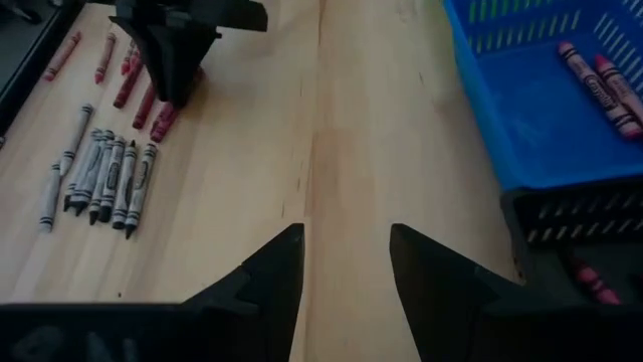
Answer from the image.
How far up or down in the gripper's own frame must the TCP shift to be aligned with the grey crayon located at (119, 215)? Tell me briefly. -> It's 2.3 inches down in the gripper's frame.
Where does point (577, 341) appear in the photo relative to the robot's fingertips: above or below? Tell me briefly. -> In the photo, point (577, 341) is below the robot's fingertips.
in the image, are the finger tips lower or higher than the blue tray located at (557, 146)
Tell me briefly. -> The finger tips are lower in the image.
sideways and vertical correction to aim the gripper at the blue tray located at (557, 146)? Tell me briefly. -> Correction is 5.3 inches to the right and 0.4 inches up.
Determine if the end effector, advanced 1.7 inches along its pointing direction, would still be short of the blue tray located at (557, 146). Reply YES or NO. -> YES
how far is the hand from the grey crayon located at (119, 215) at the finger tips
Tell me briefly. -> It's 9.3 inches.
